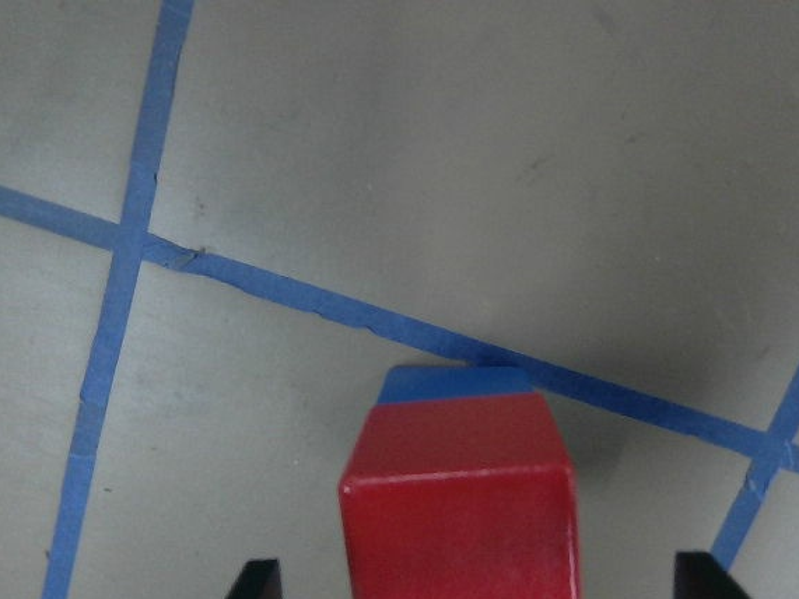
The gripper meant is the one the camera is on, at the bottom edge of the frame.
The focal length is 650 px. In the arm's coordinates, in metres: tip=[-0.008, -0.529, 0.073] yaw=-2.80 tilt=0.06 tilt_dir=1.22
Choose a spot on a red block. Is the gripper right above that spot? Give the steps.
Red block: at (458, 489)
Spot straight below the gripper: (473, 570)
Error right in the picture ≈ -0.004 m
Error up in the picture ≈ 0.029 m
Picture right, in the arm's axes = (cos(yaw), sin(yaw)) = (cos(-2.80), sin(-2.80)) = (-0.942, -0.335)
Picture up, in the arm's axes = (-sin(yaw), cos(yaw)) = (0.335, -0.942)
Move = error right * picture right + error up * picture up = -0.004 * (-0.942, -0.335) + 0.029 * (0.335, -0.942) = (0.013, -0.026) m
New position = tip + move = (-0.008, -0.529) + (0.013, -0.026) = (0.005, -0.555) m
Length of the move = sqrt(0.013^2 + (-0.026)^2) = 0.029 m
Lined up (within 0.02 m)? 0.029 >= 0.02, so no
